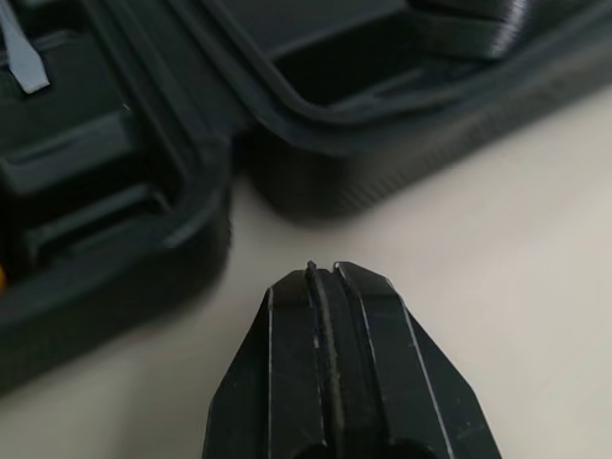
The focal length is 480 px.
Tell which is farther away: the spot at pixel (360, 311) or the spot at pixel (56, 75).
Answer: spot at pixel (56, 75)
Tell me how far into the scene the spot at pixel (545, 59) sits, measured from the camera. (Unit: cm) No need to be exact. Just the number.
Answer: 9
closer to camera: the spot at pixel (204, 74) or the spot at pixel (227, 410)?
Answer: spot at pixel (227, 410)
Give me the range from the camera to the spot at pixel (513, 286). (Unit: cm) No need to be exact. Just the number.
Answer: 10
